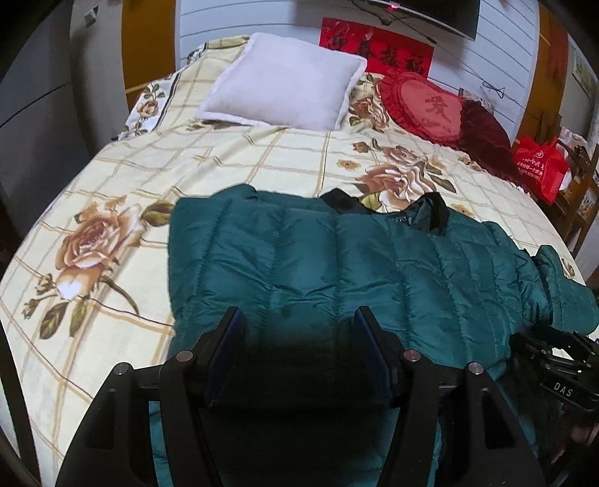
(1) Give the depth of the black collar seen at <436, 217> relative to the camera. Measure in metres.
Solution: About 0.251 metres from the camera.
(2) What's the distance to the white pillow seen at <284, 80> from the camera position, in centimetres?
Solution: I'd estimate 48.9 centimetres.
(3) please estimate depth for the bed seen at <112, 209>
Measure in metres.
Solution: About 0.272 metres from the camera.
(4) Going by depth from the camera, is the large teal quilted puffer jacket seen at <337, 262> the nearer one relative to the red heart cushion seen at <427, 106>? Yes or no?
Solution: yes
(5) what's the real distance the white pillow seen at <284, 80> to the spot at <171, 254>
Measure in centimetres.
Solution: My estimate is 56.4 centimetres.
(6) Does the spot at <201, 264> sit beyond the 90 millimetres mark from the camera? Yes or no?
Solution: yes
